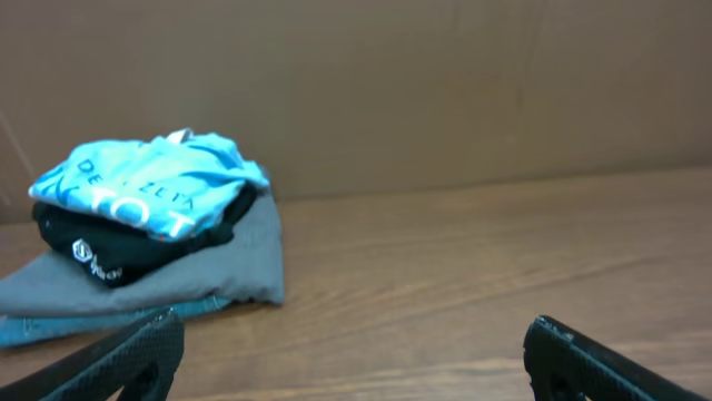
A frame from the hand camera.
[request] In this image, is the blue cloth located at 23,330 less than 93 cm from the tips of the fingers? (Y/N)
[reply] Y
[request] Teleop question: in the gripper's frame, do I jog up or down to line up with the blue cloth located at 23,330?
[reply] down
